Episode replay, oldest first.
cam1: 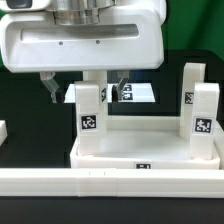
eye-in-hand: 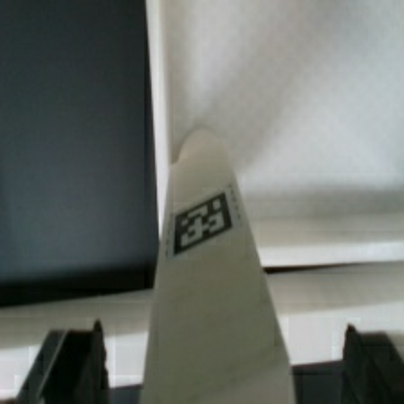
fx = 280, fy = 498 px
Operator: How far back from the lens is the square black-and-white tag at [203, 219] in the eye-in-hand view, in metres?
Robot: 0.104m
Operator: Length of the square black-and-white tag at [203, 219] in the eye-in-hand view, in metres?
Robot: 0.022m
